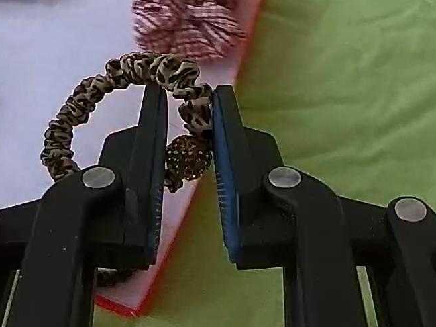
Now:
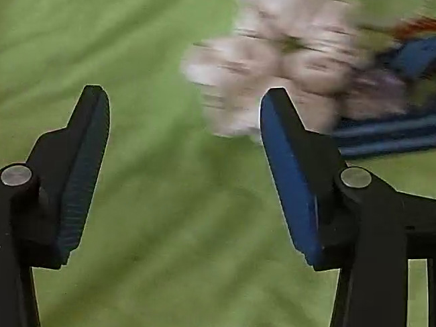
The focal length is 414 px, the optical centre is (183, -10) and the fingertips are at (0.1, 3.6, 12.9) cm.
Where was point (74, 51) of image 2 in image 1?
[377, 123]
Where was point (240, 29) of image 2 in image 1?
out of view
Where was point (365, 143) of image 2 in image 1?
out of view
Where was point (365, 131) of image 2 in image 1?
out of view
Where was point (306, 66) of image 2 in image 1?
out of view
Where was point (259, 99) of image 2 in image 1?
out of view
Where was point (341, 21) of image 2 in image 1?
out of view
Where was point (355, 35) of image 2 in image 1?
out of view
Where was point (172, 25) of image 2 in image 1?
out of view
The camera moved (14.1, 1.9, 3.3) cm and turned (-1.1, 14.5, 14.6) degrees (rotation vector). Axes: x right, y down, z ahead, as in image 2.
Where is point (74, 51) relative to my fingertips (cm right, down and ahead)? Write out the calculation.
Same point in image 1: (377, 123)
Lens distortion: too large to triangulate
Estimated depth ≈ 23.3 cm
Right of the camera ≈ -6.3 cm
Down from the camera ≈ 3.5 cm
Offset = (right, down, depth) - fingertips = (-6.3, 3.5, 23.3) - (0.1, 3.6, 12.9) = (-6.4, -0.1, 10.4) cm
Between the fingers? no
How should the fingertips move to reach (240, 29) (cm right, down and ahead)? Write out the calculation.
Same point in image 1: out of view, so can't triangulate
Estimated depth ≈ 19.8 cm
Right of the camera = (x - centre x) · depth / focal length = (240 - 183) · 19.8 / 414 = 2.7 cm
Down from the camera = (y - centre y) · depth / focal length = (29 - (-10)) · 19.8 / 414 = 1.9 cm
Offset = (right, down, depth) - fingertips = (2.7, 1.9, 19.8) - (0.1, 3.6, 12.9) = (2.6, -1.7, 6.9) cm
Between the fingers? no
